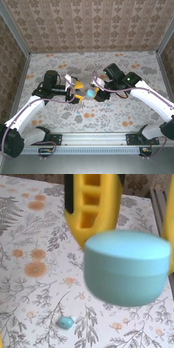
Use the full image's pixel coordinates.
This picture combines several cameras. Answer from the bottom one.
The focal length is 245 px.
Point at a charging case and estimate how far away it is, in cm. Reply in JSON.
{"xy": [127, 267], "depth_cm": 9.6}
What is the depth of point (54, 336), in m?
0.35
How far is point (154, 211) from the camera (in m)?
0.67
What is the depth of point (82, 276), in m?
0.45
